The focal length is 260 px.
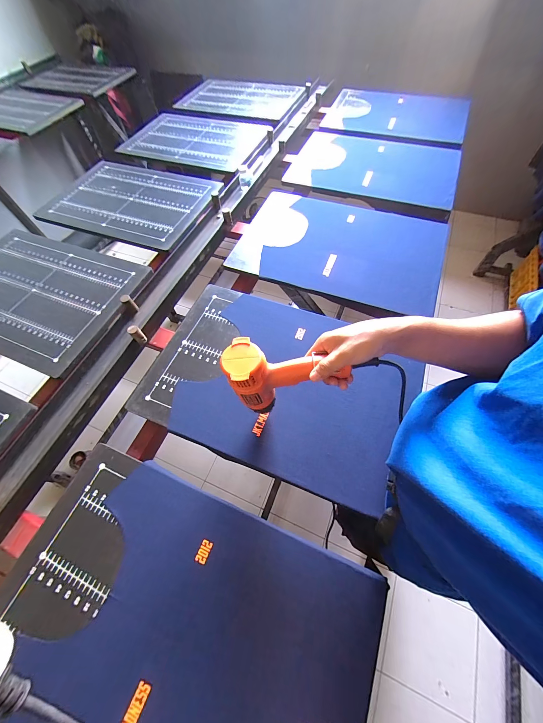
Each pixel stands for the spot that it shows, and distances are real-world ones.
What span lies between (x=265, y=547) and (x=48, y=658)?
14.27 inches

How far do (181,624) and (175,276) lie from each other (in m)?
0.792

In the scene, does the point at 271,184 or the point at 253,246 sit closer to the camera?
the point at 253,246

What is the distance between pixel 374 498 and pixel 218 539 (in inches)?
11.50

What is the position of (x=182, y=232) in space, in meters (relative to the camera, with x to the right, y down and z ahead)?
(-0.295, -0.431, 0.879)

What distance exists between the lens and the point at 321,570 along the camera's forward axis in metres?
0.444

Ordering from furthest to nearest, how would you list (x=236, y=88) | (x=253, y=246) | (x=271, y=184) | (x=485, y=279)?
(x=485, y=279), (x=236, y=88), (x=271, y=184), (x=253, y=246)

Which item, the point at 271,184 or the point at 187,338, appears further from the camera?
the point at 271,184

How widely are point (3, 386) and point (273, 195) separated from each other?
6.683ft

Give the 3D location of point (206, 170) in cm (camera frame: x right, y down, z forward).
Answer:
(-27.2, -80.1, 110.6)

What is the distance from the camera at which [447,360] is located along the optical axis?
1.247 ft

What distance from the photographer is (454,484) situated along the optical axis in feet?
0.856

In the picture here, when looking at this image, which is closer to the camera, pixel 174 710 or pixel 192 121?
pixel 174 710

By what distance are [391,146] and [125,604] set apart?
66.58 inches

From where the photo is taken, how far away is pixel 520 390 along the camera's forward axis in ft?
0.761

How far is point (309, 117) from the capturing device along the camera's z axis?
1.226 metres

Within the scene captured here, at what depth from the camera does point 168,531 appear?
477 mm

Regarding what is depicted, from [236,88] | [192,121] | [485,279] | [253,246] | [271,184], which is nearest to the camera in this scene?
[253,246]

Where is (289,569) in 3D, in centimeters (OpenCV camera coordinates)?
(3.0, 35.6, 45.1)

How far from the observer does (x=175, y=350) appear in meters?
0.664

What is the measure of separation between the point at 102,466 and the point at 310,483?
0.419 meters

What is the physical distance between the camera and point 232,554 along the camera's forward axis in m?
0.461

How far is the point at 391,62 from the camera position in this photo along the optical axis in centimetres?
65.6
